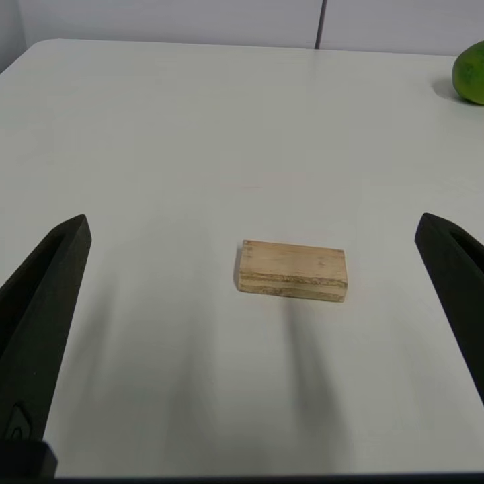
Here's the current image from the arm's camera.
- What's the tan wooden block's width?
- 3.1 cm
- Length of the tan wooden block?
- 5.9 cm
